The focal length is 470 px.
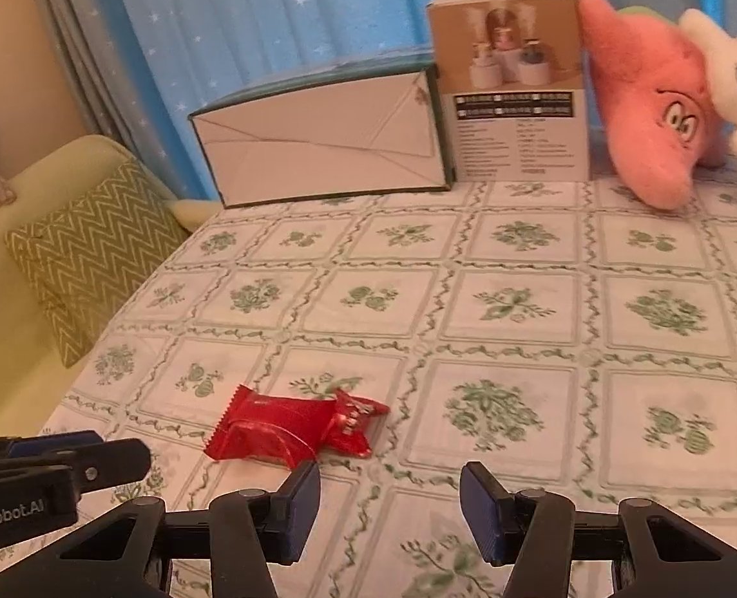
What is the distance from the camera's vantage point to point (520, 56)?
37.5 centimetres

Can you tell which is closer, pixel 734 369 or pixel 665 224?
pixel 734 369

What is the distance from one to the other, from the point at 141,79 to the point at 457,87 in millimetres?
1084

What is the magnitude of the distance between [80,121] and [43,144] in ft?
0.519

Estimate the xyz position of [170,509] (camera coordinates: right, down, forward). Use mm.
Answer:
(-116, 118, 242)

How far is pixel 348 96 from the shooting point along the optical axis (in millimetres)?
435

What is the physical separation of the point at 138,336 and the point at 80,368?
79.6cm

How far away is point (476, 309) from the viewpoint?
1.021 feet

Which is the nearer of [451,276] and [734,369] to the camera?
[734,369]

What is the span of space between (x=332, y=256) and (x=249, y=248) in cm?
10.1

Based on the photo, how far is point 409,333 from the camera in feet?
1.008

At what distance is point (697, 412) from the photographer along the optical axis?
20.5 centimetres

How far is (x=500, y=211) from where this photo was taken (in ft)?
1.342

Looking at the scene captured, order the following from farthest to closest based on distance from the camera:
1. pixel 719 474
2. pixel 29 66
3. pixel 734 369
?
1. pixel 29 66
2. pixel 734 369
3. pixel 719 474

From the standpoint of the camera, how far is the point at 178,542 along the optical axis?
0.079 m

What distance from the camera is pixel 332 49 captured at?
0.796 metres

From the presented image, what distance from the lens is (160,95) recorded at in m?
1.153

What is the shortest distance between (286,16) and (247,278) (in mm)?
650

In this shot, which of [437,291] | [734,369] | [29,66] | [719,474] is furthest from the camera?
[29,66]

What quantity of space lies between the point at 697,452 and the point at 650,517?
164mm

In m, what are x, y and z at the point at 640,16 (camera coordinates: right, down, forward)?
(0.252, -0.283, 0.351)

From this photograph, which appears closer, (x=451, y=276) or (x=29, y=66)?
(x=451, y=276)

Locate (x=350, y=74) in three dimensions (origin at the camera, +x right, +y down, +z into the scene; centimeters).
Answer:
(-1.8, -21.7, 43.0)
